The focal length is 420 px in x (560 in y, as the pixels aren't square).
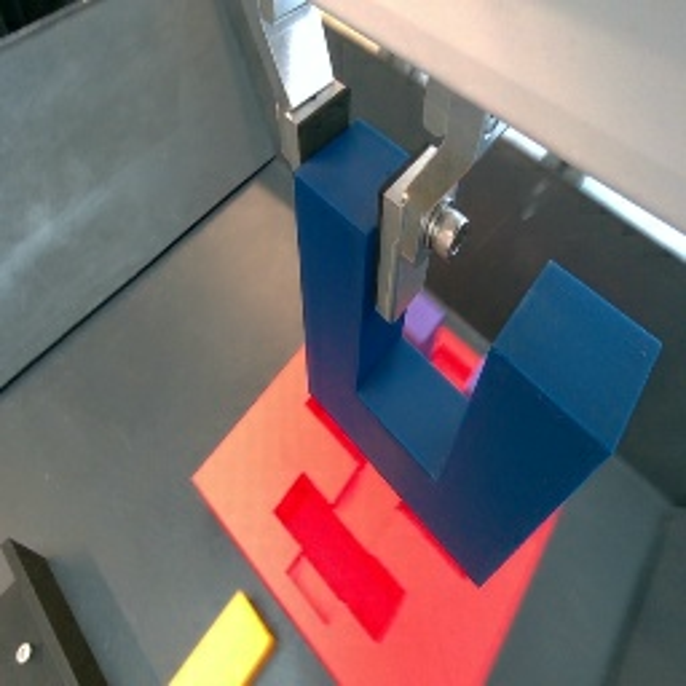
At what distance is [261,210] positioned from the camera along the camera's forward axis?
533 millimetres

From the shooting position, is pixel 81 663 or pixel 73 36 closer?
pixel 81 663

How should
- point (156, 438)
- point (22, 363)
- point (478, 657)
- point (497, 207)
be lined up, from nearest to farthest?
point (478, 657), point (497, 207), point (156, 438), point (22, 363)

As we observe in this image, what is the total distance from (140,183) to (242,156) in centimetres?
13.0

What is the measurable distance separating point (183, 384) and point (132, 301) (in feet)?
0.36

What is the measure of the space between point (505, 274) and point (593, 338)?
1.052 feet

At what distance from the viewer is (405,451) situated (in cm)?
17.5

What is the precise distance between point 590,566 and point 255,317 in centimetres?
36.8

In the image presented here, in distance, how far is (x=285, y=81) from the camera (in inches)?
4.92

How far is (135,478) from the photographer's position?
38.7 cm

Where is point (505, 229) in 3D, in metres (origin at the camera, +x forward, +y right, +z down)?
(0.381, 0.155, -0.078)

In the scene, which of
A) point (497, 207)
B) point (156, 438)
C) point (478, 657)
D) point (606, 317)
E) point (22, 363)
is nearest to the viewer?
point (606, 317)

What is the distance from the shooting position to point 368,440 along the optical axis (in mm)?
193

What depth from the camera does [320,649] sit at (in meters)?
0.28

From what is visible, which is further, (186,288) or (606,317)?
(186,288)

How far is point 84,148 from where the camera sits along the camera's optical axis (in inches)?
17.69

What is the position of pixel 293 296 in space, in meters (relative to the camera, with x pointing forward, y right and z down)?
(0.477, -0.048, -0.040)

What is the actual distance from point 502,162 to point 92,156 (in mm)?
422

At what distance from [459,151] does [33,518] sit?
0.43 m

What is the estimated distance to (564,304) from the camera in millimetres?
109

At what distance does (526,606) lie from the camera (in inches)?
13.65

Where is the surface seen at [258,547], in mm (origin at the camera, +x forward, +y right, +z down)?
(312, -57, 115)

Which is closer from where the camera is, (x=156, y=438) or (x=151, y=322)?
(x=156, y=438)
